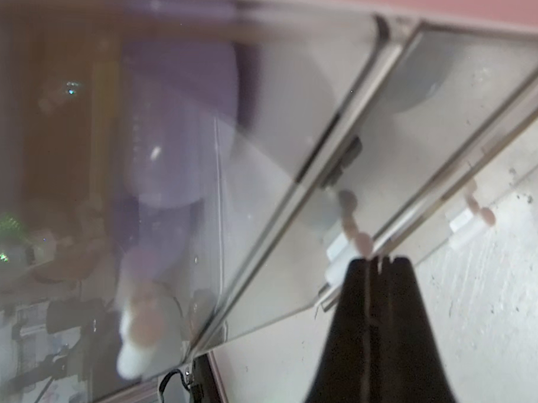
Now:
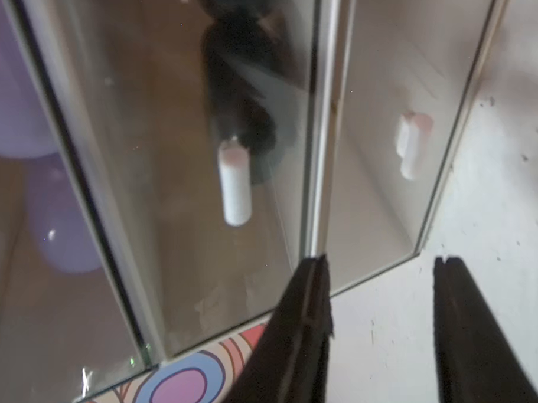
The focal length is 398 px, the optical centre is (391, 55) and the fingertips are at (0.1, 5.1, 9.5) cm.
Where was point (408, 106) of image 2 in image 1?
[473, 197]
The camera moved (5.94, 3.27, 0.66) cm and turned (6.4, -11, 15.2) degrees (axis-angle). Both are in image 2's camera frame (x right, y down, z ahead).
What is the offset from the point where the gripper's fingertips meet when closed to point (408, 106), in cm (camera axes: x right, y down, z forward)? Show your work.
Same point in image 1: (473, 197)
Lens distortion: small
With the camera's turn undone = (473, 197) rotated by (-6.4, 11, -15.2) degrees = (608, 220)
Shift in x = 608 - 408 = 200 px
Pixels from centre = 608 - 391 = 217 px
Depth = (focal length * move right - pixels from centre * move ahead) / shift = (398 * 5.94 - 217 * 0.66) / 200 = (2364.12 - 143.22) / 200 = 2220.9 / 200 = 11.1 cm
Right of the camera = (x - centre x) * depth / focal length = (408 - 391) * 11.1 / 398 = 0.5 cm
Down from the camera = (y - centre y) * depth / focal length = (106 - 55) * 11.1 / 398 = 1.4 cm
Offset = (right, down, depth) - fingertips = (0.5, 1.4, 11.1) - (0.1, 5.1, 9.5) = (0.4, -3.7, 1.6) cm
Between the fingers? no
